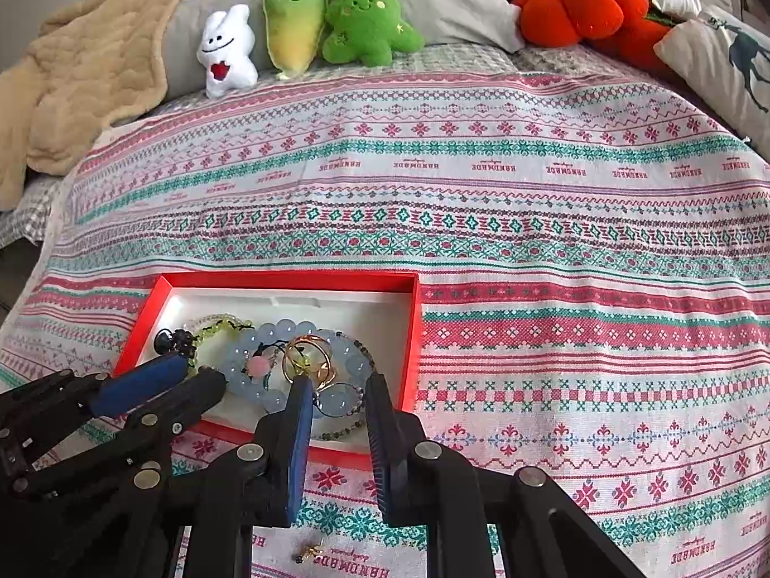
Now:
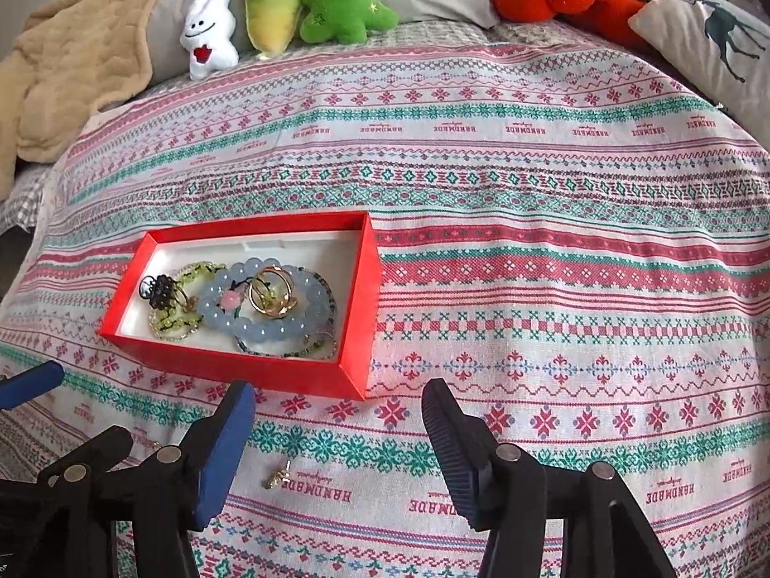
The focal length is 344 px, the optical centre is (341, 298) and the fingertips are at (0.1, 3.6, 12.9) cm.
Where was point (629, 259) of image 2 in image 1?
[670, 317]
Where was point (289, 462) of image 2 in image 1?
[322, 539]
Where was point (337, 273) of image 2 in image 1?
[381, 342]
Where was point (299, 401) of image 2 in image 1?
[333, 475]
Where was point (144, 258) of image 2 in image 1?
[158, 303]
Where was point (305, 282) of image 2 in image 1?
[345, 352]
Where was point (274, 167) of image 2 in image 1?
[301, 204]
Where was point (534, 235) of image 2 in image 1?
[581, 294]
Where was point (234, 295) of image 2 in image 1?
[263, 360]
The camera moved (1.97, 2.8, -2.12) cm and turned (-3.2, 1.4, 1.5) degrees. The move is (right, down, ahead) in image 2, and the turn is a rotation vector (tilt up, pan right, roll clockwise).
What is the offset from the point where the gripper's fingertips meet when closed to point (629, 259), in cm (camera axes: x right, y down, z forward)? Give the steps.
Match in image 1: (670, 317)
Lens distortion: too large to triangulate
Depth: about 19.1 cm
Right of the camera: about 21.8 cm
Down from the camera: about -3.0 cm
Offset = (right, down, depth) - fingertips = (21.8, -3.0, 19.1) - (0.1, 3.6, 12.9) = (21.7, -6.6, 6.2) cm
If I closed now, would that point be between the fingertips? no
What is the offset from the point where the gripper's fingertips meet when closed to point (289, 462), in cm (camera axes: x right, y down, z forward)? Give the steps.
Match in image 1: (322, 539)
Lens distortion: too large to triangulate
Depth: about 18.3 cm
Right of the camera: about -3.1 cm
Down from the camera: about 9.6 cm
Offset = (right, down, depth) - fingertips = (-3.1, 9.6, 18.3) - (0.1, 3.6, 12.9) = (-3.2, 6.0, 5.4) cm
If I closed now, would that point be between the fingertips? no
